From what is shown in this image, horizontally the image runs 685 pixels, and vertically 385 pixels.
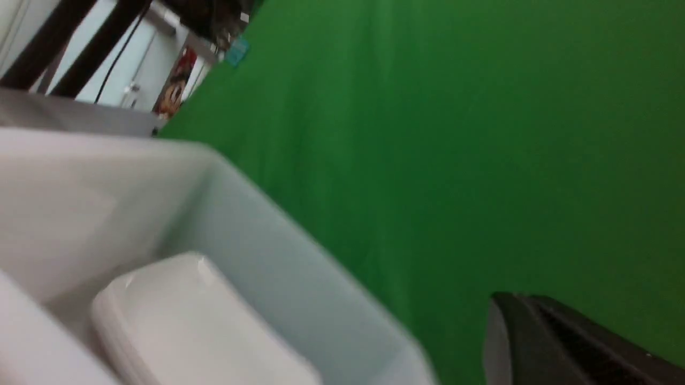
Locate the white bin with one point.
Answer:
[299, 277]

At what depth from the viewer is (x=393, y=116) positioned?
528mm

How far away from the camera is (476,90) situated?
0.497 meters

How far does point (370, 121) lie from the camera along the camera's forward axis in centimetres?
53.5

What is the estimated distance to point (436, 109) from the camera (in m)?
0.512

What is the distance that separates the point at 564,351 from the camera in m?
0.090

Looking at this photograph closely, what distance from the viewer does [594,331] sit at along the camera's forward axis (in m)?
0.095
